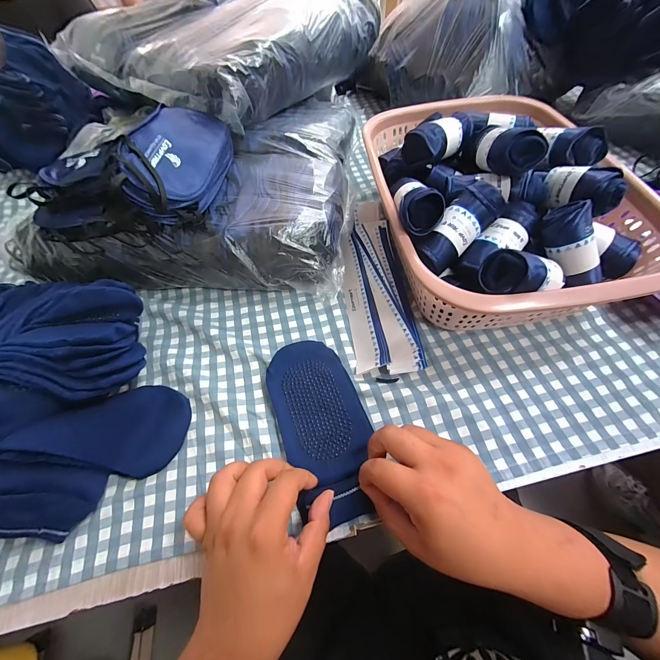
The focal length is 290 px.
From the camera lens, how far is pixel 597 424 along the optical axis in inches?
11.48

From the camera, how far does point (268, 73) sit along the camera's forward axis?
41.6 centimetres

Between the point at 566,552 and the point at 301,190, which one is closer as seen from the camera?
the point at 566,552

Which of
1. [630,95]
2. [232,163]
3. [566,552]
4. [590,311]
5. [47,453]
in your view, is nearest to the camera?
[566,552]

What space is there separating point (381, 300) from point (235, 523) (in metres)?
0.266

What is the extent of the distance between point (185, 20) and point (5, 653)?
1.105 meters

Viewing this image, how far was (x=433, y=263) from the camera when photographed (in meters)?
0.290

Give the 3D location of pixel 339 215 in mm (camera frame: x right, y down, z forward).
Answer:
(13, -152, 386)

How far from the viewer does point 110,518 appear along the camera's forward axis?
276 mm

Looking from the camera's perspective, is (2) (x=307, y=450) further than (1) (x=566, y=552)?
Yes

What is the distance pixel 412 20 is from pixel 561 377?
0.700 metres

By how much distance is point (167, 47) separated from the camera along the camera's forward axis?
42.1 cm

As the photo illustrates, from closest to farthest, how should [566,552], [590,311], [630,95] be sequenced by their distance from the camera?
[566,552] → [590,311] → [630,95]

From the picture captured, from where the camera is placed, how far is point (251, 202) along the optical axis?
36.6 centimetres

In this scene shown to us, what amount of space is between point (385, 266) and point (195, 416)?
300mm

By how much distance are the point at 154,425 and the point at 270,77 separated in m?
0.493

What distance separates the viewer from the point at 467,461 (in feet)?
0.737

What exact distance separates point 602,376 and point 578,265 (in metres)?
0.129

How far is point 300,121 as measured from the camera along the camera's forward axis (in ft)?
1.530

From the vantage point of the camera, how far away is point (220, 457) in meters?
0.298

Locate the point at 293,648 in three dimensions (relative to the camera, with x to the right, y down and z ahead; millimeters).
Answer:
(-48, 425, 387)

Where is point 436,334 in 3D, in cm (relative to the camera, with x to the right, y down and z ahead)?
(13.0, 0.5, 35.5)

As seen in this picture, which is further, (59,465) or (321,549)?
(59,465)
